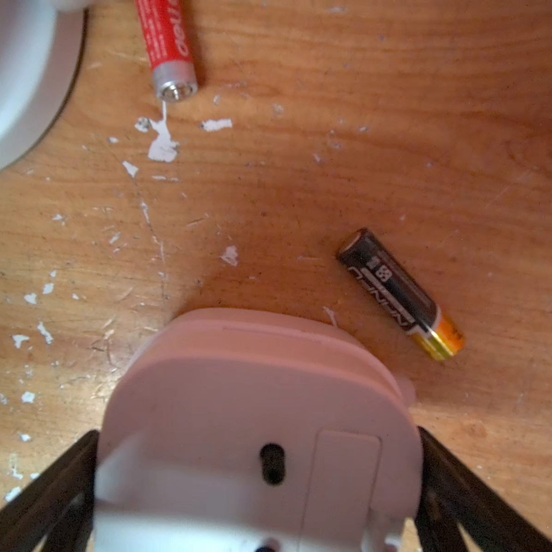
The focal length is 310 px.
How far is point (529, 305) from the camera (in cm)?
11.2
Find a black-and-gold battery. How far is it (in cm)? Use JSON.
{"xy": [381, 274], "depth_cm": 9.9}
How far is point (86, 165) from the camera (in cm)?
11.2
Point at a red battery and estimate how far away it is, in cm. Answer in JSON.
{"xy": [166, 37], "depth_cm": 9.4}
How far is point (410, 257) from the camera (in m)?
0.112
